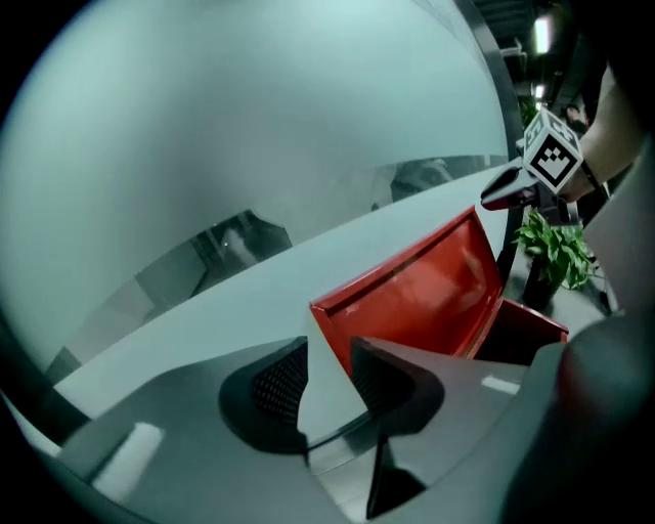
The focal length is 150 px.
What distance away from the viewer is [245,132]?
0.258 feet

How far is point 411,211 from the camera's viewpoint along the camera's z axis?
6.95 inches

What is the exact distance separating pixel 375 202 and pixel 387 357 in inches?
5.38

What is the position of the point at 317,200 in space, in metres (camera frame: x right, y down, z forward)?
(-0.008, -0.050, 0.121)

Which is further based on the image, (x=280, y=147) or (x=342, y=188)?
(x=342, y=188)

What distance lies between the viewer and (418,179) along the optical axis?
16.6cm

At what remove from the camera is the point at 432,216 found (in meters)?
0.202

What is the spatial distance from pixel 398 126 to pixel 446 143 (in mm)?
129

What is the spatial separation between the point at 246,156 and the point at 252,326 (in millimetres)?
141

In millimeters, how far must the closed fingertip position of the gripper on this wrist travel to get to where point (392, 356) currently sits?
56

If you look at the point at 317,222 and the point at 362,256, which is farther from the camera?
the point at 362,256

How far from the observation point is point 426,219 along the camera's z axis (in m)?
0.196

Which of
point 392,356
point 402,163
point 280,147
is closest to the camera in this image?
point 392,356

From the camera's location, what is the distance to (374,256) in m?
0.168

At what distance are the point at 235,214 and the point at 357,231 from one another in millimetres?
107

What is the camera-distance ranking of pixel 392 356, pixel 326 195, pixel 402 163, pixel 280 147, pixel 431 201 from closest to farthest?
pixel 392 356 < pixel 280 147 < pixel 326 195 < pixel 402 163 < pixel 431 201

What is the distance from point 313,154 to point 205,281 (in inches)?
5.11

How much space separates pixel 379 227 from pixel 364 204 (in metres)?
0.032

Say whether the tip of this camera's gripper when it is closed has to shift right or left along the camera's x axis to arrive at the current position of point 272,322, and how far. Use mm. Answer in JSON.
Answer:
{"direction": "left", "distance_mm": 60}

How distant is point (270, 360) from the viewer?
6.0 cm

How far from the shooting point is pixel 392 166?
0.143 m

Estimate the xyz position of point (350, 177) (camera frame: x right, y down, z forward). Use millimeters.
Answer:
(20, -75, 126)

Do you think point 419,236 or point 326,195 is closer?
point 326,195

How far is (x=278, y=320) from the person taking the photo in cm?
13.9

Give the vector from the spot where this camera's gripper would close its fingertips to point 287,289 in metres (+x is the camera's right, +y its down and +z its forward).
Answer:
(-0.044, -0.028, 0.023)

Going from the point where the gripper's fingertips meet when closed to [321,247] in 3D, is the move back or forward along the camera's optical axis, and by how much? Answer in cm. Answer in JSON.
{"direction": "forward", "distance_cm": 2.6}

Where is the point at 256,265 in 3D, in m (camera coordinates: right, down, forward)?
(-0.056, 0.004, 0.115)
